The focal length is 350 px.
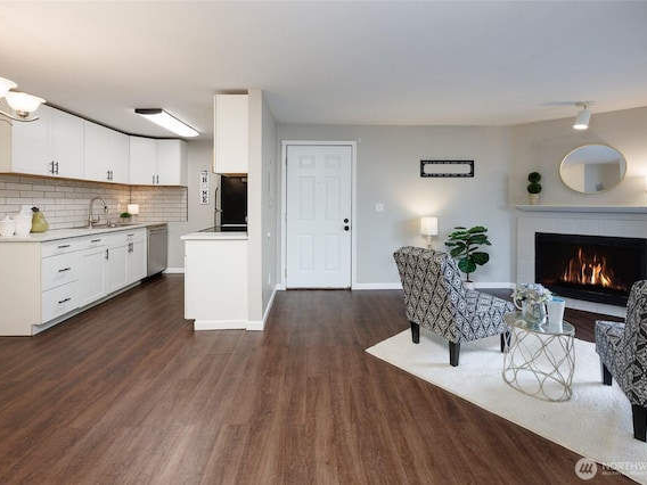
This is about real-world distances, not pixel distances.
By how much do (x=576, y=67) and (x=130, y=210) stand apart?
616 cm

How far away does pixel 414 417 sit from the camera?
2052 millimetres

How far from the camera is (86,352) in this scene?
2911mm

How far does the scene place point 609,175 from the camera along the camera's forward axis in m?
4.21

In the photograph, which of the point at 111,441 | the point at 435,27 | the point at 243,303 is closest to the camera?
the point at 111,441

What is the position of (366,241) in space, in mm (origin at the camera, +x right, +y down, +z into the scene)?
(624, -9, 5157)

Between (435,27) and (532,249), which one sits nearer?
(435,27)

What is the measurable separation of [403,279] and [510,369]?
1.02m

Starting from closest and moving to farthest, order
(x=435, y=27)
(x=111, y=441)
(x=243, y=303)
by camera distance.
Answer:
1. (x=111, y=441)
2. (x=435, y=27)
3. (x=243, y=303)

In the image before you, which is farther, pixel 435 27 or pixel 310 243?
pixel 310 243

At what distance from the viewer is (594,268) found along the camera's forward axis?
4332 millimetres

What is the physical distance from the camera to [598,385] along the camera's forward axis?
242 cm

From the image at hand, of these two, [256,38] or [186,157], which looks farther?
[186,157]

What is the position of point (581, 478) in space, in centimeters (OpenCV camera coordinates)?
(116, 106, 160)

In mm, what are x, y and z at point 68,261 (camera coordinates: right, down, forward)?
(-2673, 197, 3608)

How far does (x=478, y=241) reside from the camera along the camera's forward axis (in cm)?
481

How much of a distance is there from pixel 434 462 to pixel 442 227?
391 cm

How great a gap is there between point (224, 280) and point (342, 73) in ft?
7.35

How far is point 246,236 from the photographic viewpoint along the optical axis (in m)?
3.52

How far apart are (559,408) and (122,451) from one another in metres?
2.46

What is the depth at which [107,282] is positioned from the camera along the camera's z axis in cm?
437

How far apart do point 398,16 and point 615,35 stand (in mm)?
1574

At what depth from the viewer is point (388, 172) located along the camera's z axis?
5.14m
